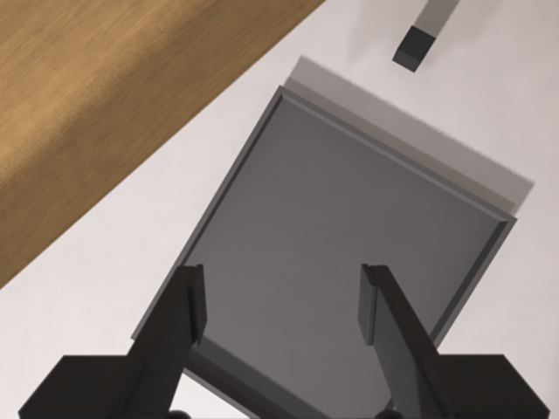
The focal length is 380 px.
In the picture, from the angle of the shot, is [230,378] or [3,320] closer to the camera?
[230,378]

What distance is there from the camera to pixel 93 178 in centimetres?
120.0

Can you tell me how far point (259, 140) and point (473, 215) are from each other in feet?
0.697

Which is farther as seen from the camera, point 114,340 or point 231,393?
point 114,340

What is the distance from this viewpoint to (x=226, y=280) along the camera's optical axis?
1.227 ft

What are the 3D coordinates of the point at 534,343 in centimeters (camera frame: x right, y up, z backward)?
(23.1, -12.2, -34.7)

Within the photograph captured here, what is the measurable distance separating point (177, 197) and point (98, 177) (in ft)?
3.092

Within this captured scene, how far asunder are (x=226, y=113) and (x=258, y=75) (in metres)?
0.048

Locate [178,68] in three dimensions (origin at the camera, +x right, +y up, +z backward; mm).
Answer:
(-312, 436, -1181)

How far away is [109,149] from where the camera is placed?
1197 millimetres

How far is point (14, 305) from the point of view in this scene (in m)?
0.399

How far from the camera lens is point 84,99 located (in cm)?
121.0

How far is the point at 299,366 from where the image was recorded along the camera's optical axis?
0.365m

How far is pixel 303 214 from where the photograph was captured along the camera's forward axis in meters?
0.368

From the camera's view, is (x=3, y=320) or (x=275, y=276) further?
(x=3, y=320)

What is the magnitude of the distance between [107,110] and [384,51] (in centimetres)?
106.3

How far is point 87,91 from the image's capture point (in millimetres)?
1209

